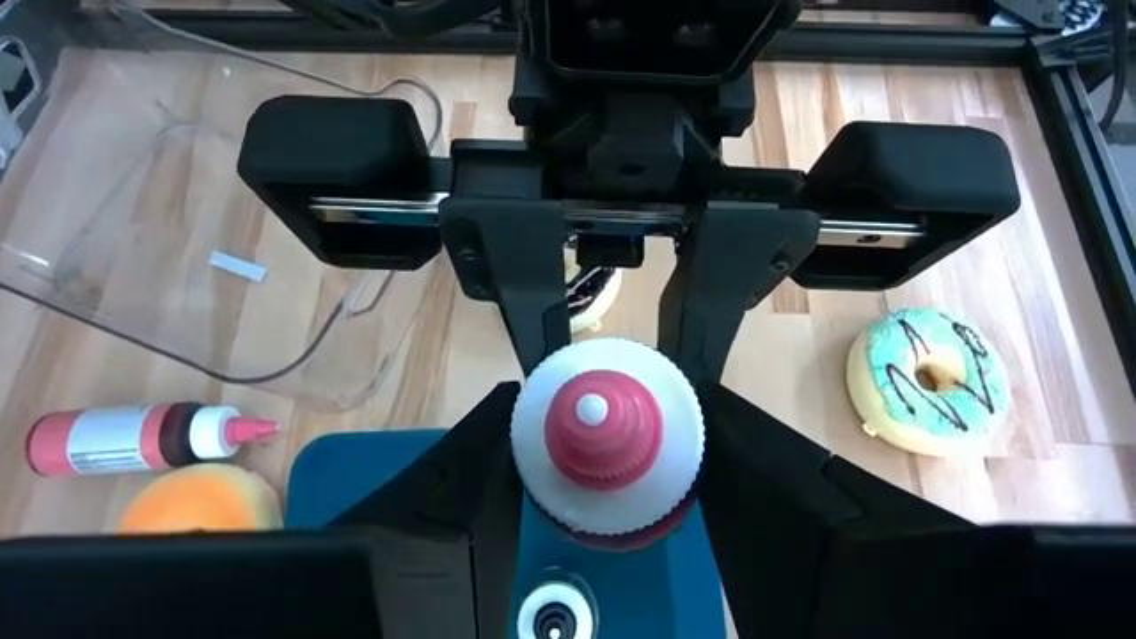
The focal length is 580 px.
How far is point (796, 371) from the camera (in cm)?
34.0
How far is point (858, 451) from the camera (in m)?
0.323
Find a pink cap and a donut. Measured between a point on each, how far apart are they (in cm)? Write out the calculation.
Pink cap: at (606, 418), depth ~ 7.4 cm
Donut: at (929, 387), depth ~ 32.0 cm
Difference in the image plane ~ 20.1 cm
Depth difference = 32.0 - 7.4 = 24.6 cm
Total distance = sqrt(difference in the image plane**2 + depth difference**2) = sqrt(20.1**2 + 24.6**2) = 31.8 cm
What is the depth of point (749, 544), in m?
0.079
